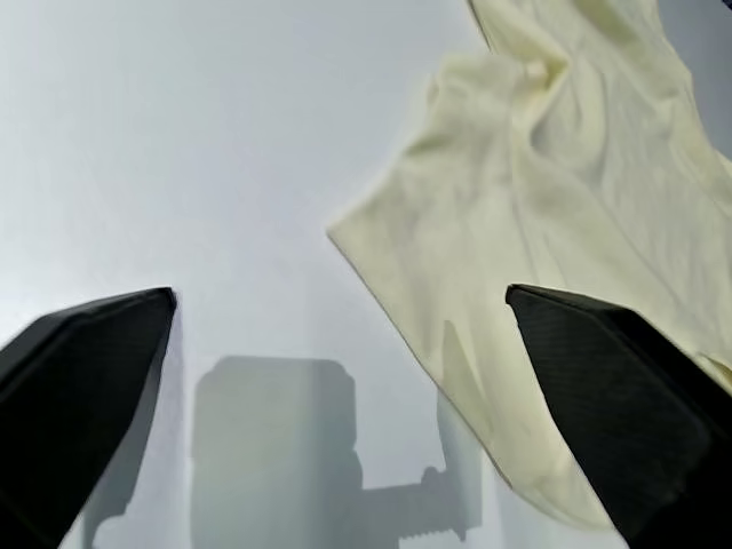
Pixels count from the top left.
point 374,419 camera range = 4.7 in.
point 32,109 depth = 4.0 in.
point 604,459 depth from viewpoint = 2.6 in.
